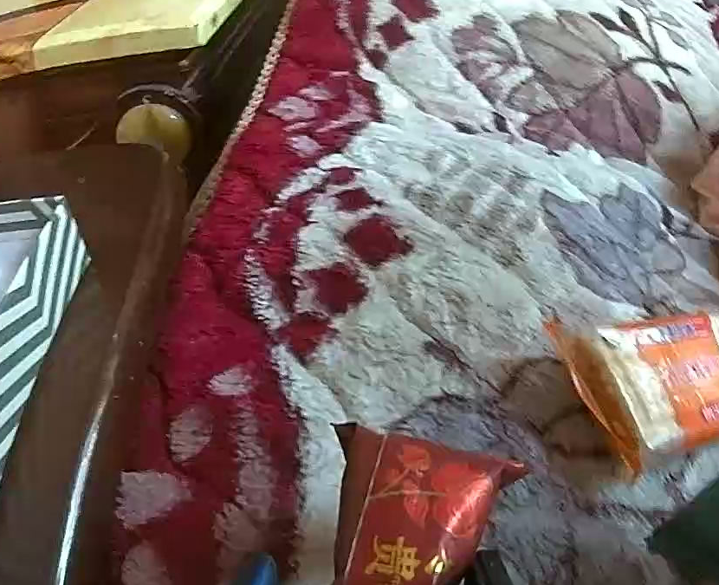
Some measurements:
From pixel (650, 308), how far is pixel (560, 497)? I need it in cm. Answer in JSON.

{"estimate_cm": 12.7}

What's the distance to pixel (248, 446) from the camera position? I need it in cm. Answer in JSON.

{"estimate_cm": 17.5}

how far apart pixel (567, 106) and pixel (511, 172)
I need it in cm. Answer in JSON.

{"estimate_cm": 12.5}

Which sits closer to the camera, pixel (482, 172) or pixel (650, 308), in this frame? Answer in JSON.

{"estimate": "pixel (650, 308)"}

